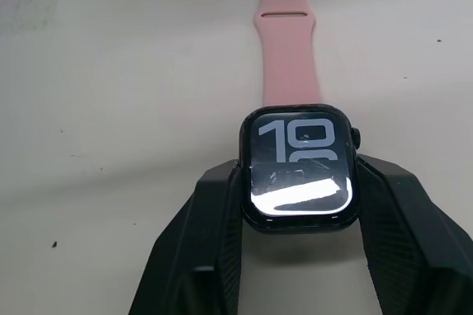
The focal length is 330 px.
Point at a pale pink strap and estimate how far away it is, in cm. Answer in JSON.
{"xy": [290, 79], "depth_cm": 12.0}
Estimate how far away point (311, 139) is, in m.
0.09
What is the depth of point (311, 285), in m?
0.09
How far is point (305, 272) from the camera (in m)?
0.09
